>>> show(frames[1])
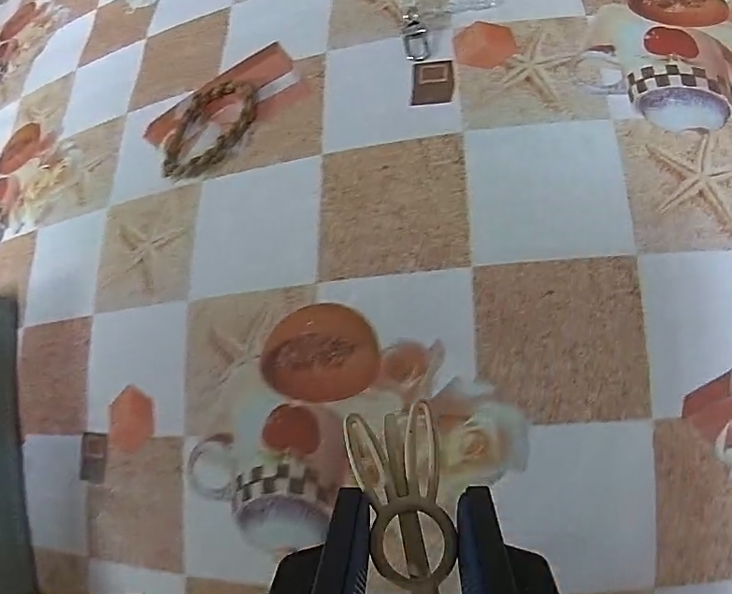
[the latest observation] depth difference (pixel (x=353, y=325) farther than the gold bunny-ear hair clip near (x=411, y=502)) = 11.9 cm
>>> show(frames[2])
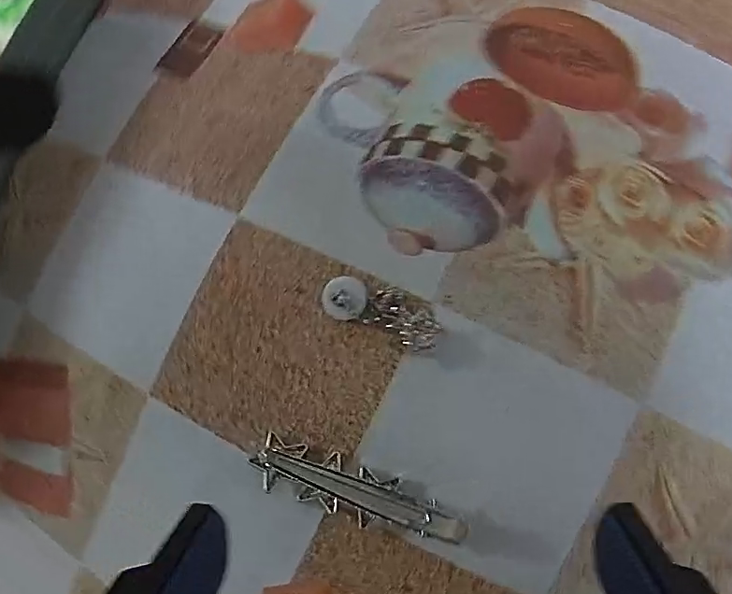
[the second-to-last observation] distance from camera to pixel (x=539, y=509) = 19.4 cm
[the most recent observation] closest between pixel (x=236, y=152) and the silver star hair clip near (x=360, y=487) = the silver star hair clip near (x=360, y=487)
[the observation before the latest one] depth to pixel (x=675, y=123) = 21.8 cm
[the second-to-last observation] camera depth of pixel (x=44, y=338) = 29.9 cm
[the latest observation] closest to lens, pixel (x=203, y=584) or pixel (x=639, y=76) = pixel (x=203, y=584)
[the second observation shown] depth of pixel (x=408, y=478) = 15.2 cm
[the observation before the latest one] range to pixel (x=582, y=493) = 19.1 cm
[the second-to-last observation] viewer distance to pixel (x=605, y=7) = 24.3 cm
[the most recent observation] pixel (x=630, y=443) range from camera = 14.4 cm
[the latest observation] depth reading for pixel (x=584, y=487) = 14.3 cm
